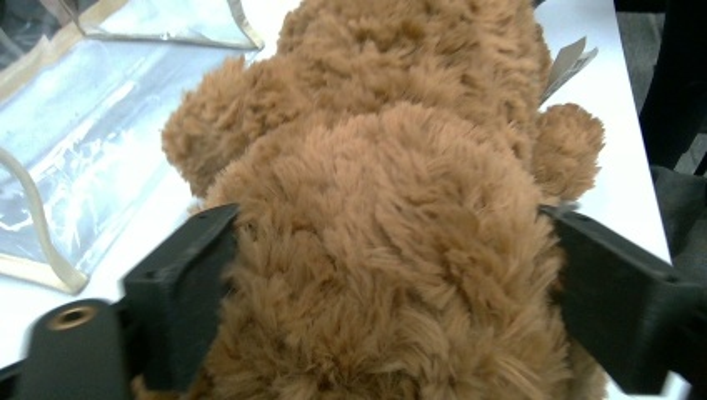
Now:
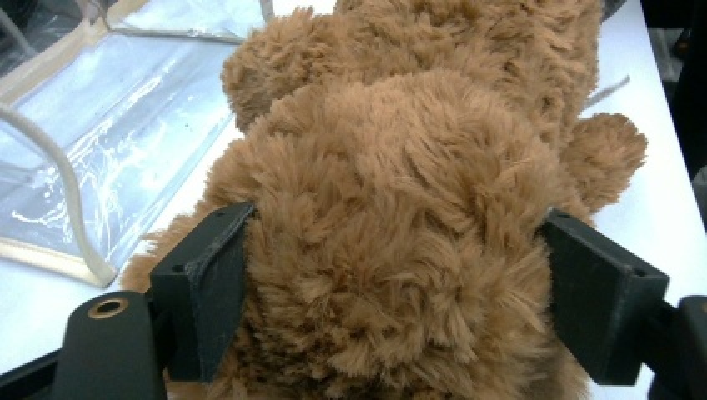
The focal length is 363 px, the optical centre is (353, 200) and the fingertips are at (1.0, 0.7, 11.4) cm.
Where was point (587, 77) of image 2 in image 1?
[538, 70]
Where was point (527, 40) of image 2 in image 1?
[475, 48]
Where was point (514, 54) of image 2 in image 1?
[467, 64]
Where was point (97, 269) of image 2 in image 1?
[65, 276]
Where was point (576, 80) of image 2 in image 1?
[529, 77]
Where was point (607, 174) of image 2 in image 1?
[579, 161]
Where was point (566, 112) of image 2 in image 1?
[528, 110]
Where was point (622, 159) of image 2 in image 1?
[588, 143]
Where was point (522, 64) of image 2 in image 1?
[476, 72]
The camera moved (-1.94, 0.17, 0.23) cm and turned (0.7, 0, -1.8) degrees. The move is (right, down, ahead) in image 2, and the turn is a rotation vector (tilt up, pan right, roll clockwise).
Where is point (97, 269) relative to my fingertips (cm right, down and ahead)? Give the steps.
In image 1: (65, 276)
Lens distortion: small
Without the rotation = (65, 276) rotated by (-0.7, 0, 1.8) degrees = (62, 272)
Parallax in x = 62 - 97 = -35 px
Pixels from centre = 62 - 353 = -291 px
Depth = (focal length * move right - pixels from centre * move ahead) / parallax = (363 * (-1.94) - (-291) * 0.23) / (-35) = (-704.22 - (-66.93)) / (-35) = -637.29 / (-35) = 18.2 cm
Right of the camera: about -13.0 cm
Down from the camera: about 3.5 cm
Offset = (right, down, depth) - fingertips = (-13.0, 3.5, 18.2) - (1.0, 0.7, 11.4) = (-14.0, 2.8, 6.8) cm
Between the fingers? no
